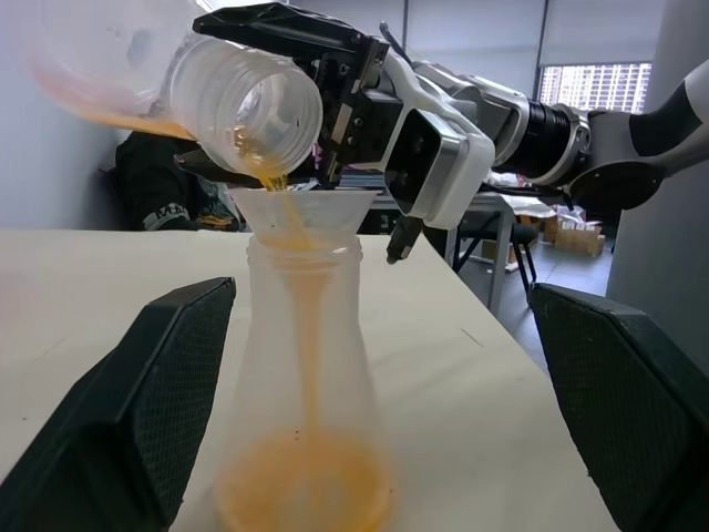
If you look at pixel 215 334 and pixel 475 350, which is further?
pixel 475 350

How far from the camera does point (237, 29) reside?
16.8 centimetres

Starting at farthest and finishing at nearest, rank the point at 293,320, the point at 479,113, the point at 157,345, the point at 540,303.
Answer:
the point at 479,113 → the point at 293,320 → the point at 540,303 → the point at 157,345

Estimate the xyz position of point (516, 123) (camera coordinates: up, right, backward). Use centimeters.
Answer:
(9.7, 10.9, -29.2)

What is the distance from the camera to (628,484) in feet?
0.218

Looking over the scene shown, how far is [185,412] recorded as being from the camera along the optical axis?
0.232ft

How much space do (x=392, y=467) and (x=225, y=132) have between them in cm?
18.6

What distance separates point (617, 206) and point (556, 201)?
0.045 meters

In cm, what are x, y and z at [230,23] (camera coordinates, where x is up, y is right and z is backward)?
(9.3, -4.7, -16.6)

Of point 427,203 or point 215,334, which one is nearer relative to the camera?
point 215,334

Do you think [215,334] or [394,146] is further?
[394,146]

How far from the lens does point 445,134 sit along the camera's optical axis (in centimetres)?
17.5

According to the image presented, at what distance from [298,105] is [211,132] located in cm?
3.5

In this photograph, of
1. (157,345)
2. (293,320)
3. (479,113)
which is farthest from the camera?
(479,113)

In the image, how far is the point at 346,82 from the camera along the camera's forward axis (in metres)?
0.192

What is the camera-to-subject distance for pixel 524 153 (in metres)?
0.312

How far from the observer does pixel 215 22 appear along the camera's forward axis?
0.542 feet

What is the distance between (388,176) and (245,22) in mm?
91

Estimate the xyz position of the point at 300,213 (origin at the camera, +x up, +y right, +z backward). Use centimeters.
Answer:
(1.8, -1.8, -15.0)

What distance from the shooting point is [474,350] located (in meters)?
0.377

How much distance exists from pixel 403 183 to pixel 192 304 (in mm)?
144

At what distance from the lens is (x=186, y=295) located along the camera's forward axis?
0.082m
